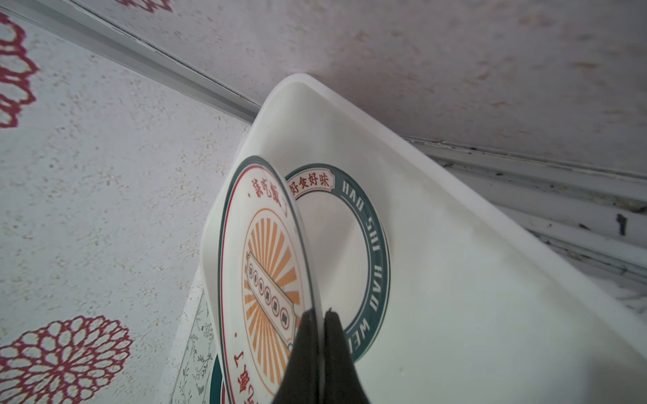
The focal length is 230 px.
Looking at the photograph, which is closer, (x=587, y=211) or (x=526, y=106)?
(x=526, y=106)

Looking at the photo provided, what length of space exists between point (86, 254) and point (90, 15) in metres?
0.298

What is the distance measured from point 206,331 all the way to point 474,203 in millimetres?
459

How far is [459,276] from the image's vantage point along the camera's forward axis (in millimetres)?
163

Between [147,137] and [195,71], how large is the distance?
12.1 cm

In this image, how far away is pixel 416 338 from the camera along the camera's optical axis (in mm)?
176

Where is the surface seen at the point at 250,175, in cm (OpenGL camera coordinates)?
(-5.6, 1.7, -18.2)

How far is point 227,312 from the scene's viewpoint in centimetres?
21.1

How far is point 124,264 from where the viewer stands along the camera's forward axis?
1.236 feet

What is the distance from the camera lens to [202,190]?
42.6 cm

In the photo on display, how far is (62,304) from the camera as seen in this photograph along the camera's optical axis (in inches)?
13.29

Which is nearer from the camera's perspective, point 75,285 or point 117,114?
point 117,114

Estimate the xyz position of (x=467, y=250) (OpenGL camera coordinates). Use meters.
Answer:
(0.104, -0.035, -0.160)

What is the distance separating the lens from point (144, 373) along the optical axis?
17.83 inches

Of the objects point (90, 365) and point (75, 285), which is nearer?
point (75, 285)

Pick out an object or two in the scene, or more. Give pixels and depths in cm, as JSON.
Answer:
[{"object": "sunburst plate", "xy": [266, 273], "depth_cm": 16.9}]

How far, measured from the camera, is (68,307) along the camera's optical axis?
34.3 cm

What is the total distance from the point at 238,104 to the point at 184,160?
0.425 ft
